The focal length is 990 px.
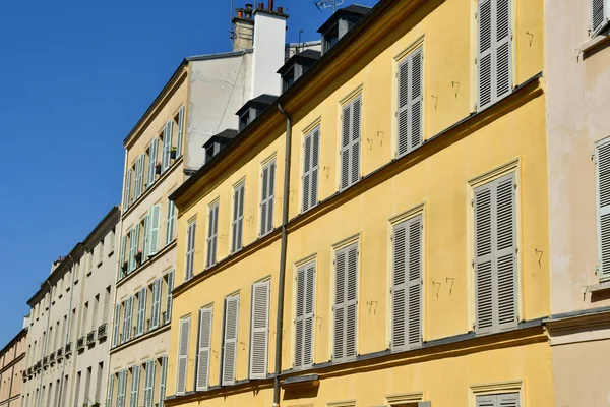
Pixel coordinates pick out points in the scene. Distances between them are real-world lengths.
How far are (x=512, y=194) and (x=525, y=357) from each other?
2.26 meters

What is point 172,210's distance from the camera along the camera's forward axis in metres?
32.6

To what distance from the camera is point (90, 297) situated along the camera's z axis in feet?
150

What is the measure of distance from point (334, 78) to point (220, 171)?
7.51 metres

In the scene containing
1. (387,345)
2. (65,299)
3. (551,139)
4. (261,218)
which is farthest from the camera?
(65,299)

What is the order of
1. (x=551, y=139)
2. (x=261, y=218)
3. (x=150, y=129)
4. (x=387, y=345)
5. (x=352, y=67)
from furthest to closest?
1. (x=150, y=129)
2. (x=261, y=218)
3. (x=352, y=67)
4. (x=387, y=345)
5. (x=551, y=139)

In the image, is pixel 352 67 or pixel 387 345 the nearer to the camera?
pixel 387 345

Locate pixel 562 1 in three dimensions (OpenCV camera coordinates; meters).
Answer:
(3.39, -2.66, 13.06)

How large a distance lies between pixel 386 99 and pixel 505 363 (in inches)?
251

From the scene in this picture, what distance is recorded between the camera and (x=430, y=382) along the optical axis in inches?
602

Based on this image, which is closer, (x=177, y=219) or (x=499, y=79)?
(x=499, y=79)

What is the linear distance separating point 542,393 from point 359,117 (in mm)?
8127

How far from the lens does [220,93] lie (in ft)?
109

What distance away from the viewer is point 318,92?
21.5 metres

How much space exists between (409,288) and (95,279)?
31721mm

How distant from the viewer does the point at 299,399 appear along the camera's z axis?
797 inches

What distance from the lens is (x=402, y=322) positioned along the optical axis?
53.5 feet

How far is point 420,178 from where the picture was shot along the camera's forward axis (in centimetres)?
1648

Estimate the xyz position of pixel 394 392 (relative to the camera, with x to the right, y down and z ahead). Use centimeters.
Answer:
(149, 312, 1639)

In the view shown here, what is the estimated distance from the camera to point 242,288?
80.9 feet

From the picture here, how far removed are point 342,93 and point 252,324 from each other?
622 centimetres

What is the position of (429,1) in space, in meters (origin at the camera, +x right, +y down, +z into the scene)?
(2.13, -3.45, 16.97)

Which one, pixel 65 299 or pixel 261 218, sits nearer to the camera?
pixel 261 218
